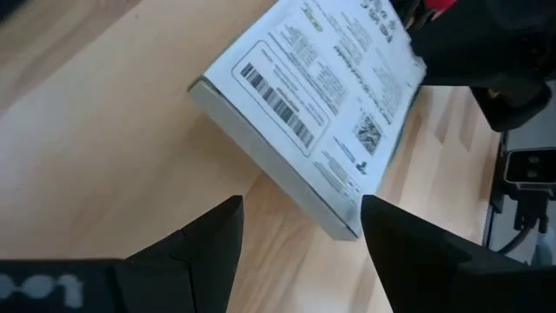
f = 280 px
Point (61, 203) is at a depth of 9.8 centimetres.
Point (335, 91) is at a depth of 11.7 centimetres.
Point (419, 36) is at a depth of 15.4 centimetres.
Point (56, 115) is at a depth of 10.0 centimetres.
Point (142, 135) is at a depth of 11.5 centimetres.
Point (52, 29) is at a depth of 10.2 centimetres.
